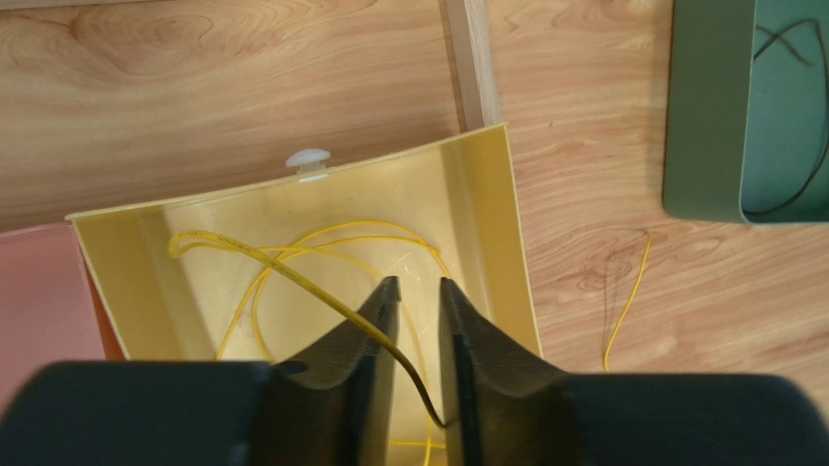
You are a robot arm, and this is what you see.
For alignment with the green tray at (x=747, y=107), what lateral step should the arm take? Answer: Right 19 centimetres.
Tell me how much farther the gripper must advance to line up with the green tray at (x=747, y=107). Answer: Approximately 13 centimetres.
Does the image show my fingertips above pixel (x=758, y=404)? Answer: Yes.
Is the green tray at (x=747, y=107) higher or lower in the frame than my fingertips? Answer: Higher.
